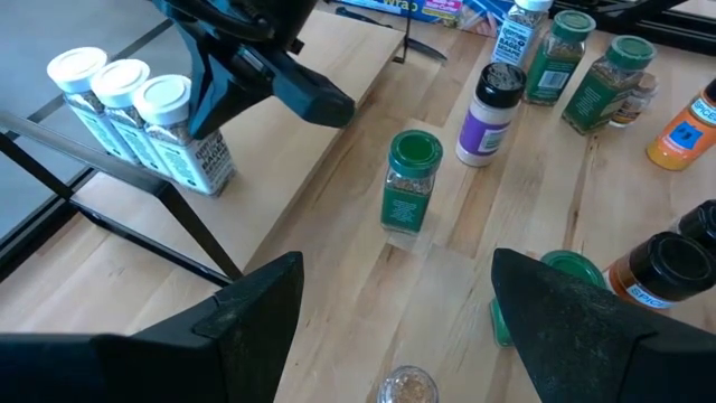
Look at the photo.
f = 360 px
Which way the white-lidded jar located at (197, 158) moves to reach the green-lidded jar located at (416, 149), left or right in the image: right.
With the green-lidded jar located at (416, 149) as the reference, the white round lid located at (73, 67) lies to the left in the picture.
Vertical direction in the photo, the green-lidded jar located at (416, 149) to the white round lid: up.
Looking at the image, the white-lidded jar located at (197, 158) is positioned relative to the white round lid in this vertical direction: down.
